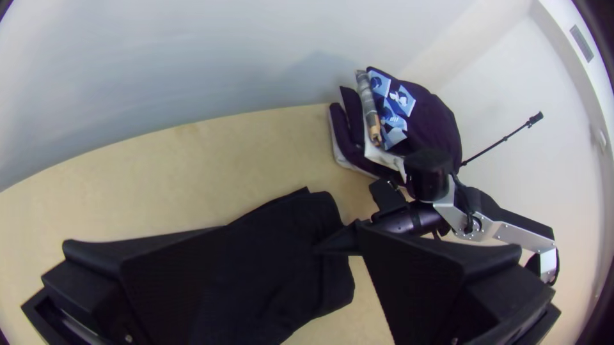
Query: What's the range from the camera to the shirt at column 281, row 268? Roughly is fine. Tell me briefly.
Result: In this image, the depth of the shirt at column 281, row 268 is roughly 32 cm.
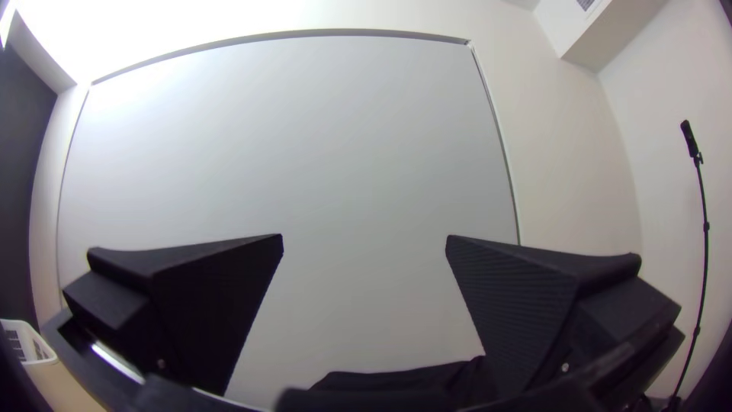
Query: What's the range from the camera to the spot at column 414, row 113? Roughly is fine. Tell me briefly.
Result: In this image, the depth of the spot at column 414, row 113 is roughly 79 cm.
